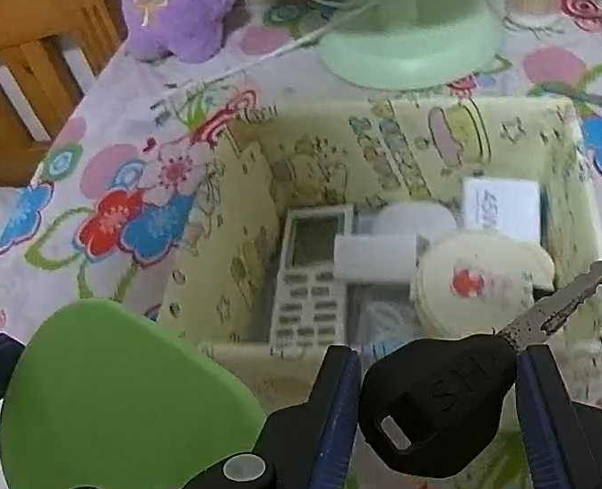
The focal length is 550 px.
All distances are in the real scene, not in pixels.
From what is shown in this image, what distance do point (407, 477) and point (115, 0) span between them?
61.4cm

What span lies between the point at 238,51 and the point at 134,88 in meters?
0.117

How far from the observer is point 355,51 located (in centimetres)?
47.0

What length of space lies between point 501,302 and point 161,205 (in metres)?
0.283

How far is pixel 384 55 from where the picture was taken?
0.454 m

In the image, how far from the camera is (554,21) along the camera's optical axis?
46.5 cm

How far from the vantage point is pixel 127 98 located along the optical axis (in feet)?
1.784

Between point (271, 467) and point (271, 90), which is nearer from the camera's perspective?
point (271, 467)

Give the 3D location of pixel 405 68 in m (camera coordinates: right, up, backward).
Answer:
(0.085, 0.149, -0.445)

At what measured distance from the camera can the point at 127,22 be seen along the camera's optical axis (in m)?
0.542

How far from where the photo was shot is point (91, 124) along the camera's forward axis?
534 millimetres

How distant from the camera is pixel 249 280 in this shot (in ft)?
1.056

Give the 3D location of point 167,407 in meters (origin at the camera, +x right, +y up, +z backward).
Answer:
(-0.036, -0.041, -0.135)

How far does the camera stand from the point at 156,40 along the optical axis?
1.775 ft

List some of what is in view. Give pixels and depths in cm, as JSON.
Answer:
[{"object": "round cream tin", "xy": [484, 279], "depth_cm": 26.2}, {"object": "white charger", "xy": [502, 207], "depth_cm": 29.4}, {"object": "key", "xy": [442, 404], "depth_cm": 11.6}, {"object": "remote control", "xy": [312, 277], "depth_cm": 32.4}]

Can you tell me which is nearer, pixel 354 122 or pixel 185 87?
pixel 354 122

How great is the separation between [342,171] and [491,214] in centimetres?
9.4

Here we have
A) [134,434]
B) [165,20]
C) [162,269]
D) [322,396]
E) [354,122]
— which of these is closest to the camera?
[322,396]
